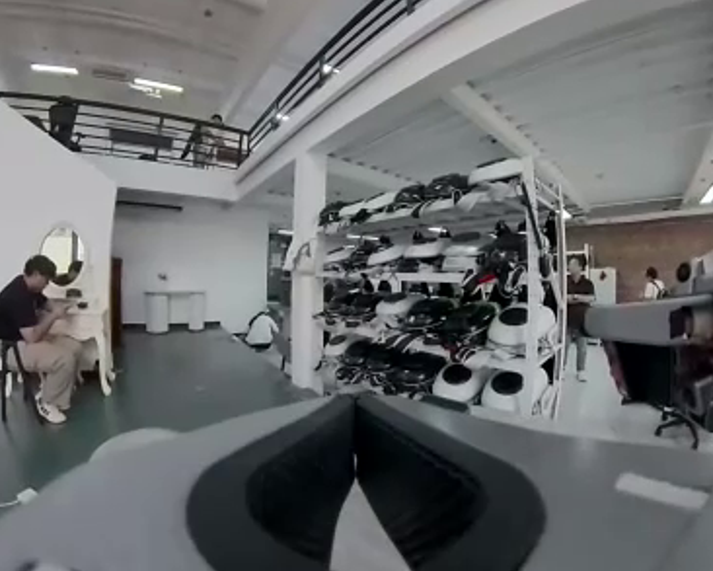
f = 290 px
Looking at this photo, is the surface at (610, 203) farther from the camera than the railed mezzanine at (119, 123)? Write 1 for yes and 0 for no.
1

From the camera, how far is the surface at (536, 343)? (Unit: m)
Approximately 1.301 m.

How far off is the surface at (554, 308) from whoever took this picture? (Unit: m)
Around 1.663 m.

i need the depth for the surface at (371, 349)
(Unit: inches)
Approximately 97.4 in.

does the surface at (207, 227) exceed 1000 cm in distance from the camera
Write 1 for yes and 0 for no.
0

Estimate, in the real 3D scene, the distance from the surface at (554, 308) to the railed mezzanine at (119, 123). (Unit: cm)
roughly 658.9 cm

